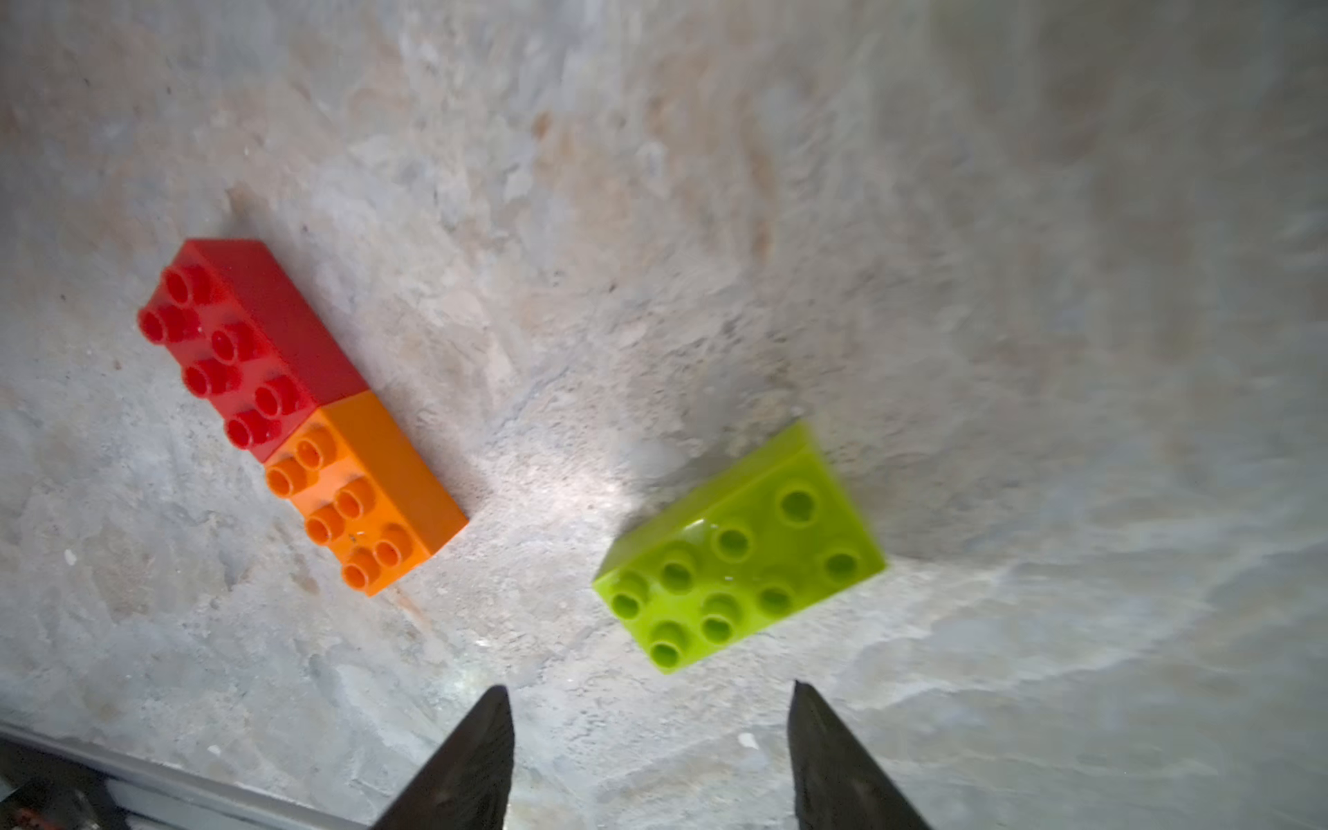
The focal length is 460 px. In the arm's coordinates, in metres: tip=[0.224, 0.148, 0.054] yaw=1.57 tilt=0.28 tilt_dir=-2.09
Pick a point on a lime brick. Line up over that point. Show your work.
Lime brick: at (740, 549)
Where the gripper would land: (667, 631)
Gap right in the picture ≈ 0.015 m
Gap up in the picture ≈ 0.023 m
Picture right, in the arm's axes = (cos(yaw), sin(yaw)) = (cos(1.57), sin(1.57)) = (0.001, 1.000)
Picture up, in the arm's axes = (-sin(yaw), cos(yaw)) = (-1.000, 0.001)
Move = gap right × picture right + gap up × picture up = 0.015 × (0.001, 1.000) + 0.023 × (-1.000, 0.001) = (-0.023, 0.015) m
New position = tip + move = (0.224, 0.148) + (-0.023, 0.015) = (0.201, 0.163) m
Length of the move = √((-0.023)² + 0.015²) = 0.027 m
Lined up before moving (within 0.02 m)? 0.027 ≥ 0.02, so no
